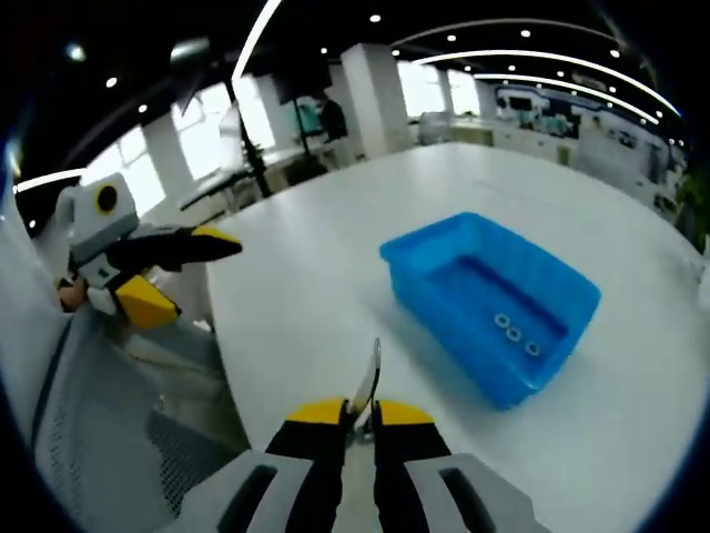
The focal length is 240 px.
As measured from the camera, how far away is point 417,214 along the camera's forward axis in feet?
1.197

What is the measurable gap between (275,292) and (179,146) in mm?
4242

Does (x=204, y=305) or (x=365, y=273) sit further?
(x=204, y=305)

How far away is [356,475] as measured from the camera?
11.4cm

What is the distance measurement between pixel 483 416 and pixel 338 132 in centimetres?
247.7

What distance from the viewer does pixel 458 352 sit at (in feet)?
0.510

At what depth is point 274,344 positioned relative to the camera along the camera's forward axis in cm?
21.2

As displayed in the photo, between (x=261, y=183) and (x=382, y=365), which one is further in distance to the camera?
(x=261, y=183)

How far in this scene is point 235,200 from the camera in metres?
1.785

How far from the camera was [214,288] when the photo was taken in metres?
0.316

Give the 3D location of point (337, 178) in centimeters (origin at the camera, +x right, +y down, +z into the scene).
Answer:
(-6.2, -31.7, 65.5)

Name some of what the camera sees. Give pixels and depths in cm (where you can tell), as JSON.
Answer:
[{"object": "counter", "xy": [294, 305], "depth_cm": 25.0}, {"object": "tweezers", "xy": [366, 379]}, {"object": "container", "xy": [438, 322], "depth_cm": 16.6}]

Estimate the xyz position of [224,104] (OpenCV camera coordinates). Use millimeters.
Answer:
(-2202, -2953, 2558)

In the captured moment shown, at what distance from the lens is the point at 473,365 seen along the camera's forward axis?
0.143 meters

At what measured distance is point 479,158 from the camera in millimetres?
645

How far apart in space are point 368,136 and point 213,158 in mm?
2707

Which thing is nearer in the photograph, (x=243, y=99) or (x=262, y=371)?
(x=262, y=371)

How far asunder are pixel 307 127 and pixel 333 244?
169.3 cm
